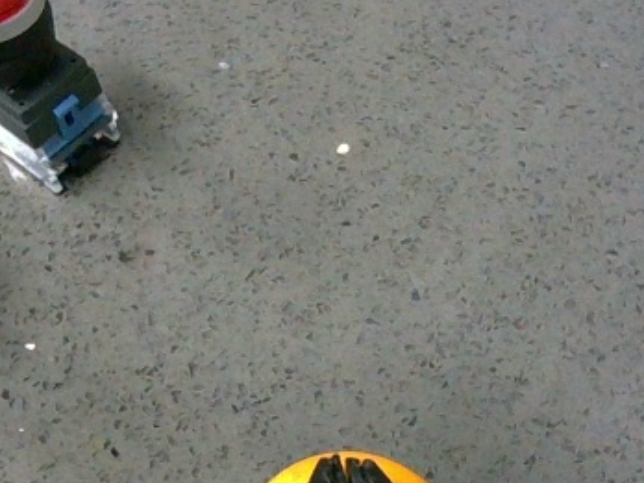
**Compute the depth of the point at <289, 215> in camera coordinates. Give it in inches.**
About 9.4 in

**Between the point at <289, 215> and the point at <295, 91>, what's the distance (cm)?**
About 5.2 cm

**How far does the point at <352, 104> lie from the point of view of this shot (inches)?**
About 10.4 in

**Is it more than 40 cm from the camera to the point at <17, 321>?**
No

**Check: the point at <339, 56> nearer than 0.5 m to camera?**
Yes

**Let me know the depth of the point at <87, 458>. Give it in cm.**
About 19.5 cm

